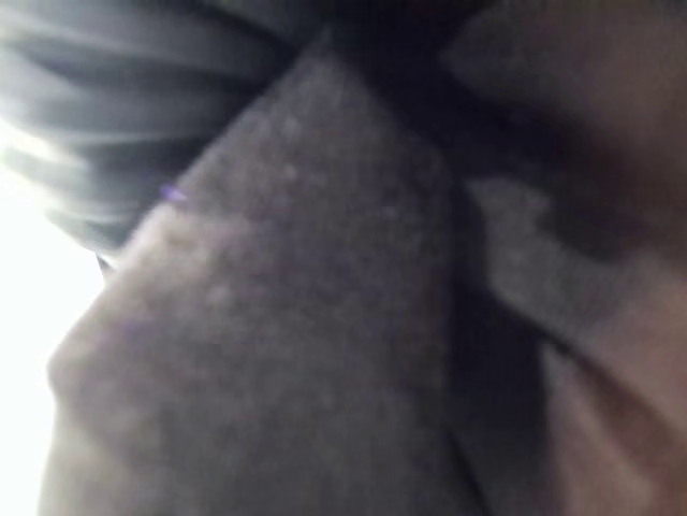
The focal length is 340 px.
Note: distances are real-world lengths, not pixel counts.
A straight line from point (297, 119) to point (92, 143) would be 47 mm long.
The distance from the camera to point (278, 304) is 58 mm.
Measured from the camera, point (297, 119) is 65 mm away.
